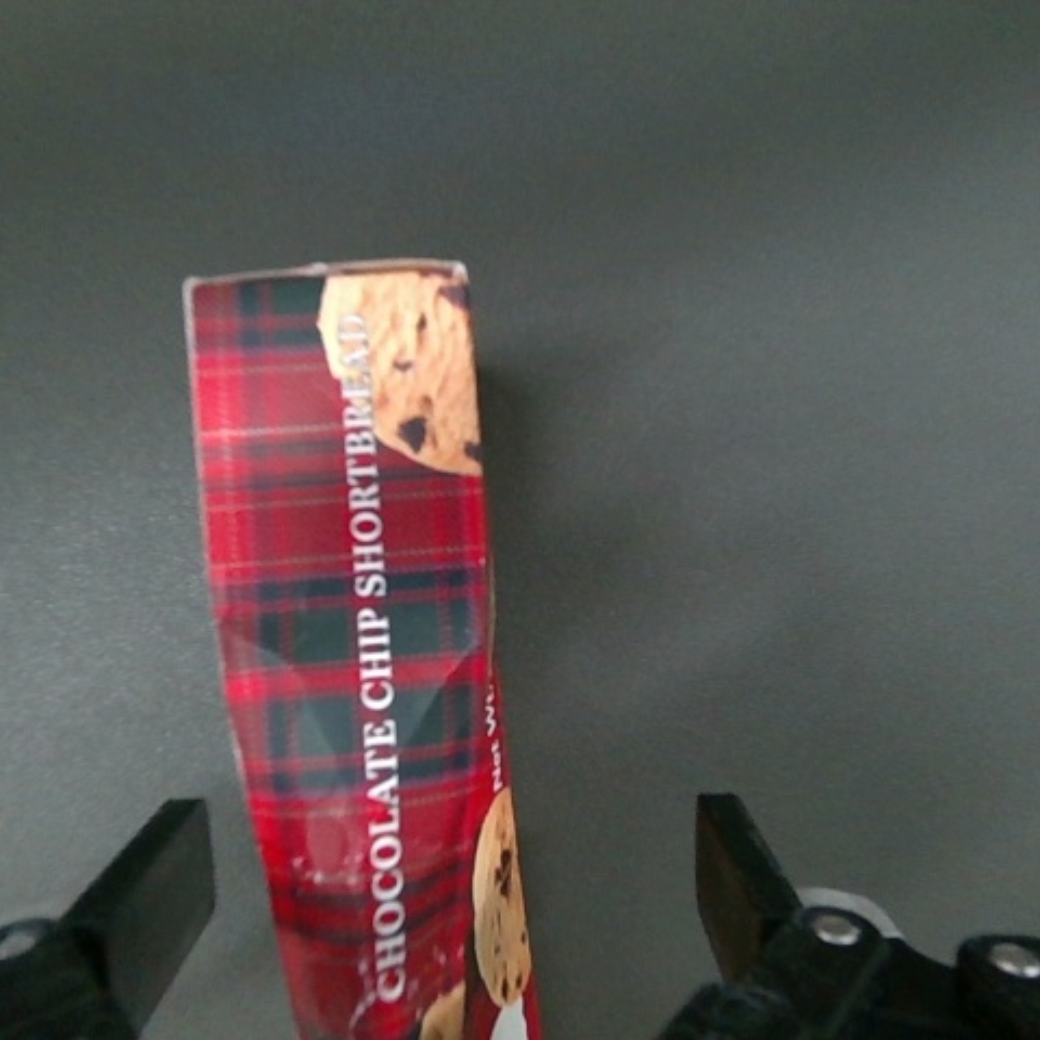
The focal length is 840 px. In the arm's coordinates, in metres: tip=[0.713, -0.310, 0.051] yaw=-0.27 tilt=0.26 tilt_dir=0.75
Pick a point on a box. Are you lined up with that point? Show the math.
Box: pixel (352, 651)
Where the gripper would land: (446, 800)
Error right in the picture ≈ -0.016 m
Error up in the picture ≈ 0.033 m
Picture right, in the arm's axes = (cos(yaw), sin(yaw)) = (cos(-0.27), sin(-0.27)) = (0.964, -0.267)
Picture up, in the arm's axes = (-sin(yaw), cos(yaw)) = (0.267, 0.964)
Move = error right × picture right + error up × picture up = -0.016 × (0.964, -0.267) + 0.033 × (0.267, 0.964) = (-0.007, 0.036) m
New position = tip + move = (0.713, -0.310) + (-0.007, 0.036) = (0.706, -0.274) m
Length of the move = √((-0.007)² + 0.036²) = 0.037 m
Lined up (within 0.02 m)? 0.037 ≥ 0.02, so no
